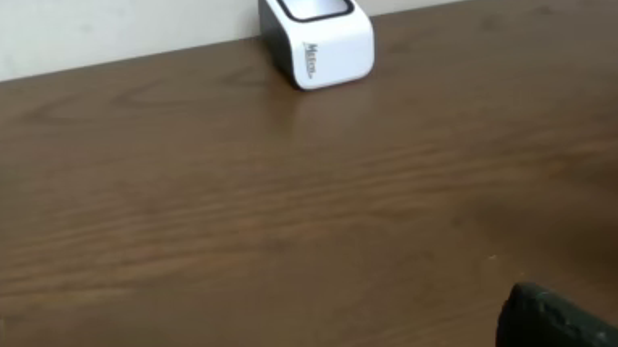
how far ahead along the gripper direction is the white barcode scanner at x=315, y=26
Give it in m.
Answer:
Approximately 0.415 m.
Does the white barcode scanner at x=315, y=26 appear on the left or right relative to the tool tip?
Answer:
Right.
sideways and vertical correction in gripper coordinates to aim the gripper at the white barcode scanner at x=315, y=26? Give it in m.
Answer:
Right 0.068 m, down 0.062 m.
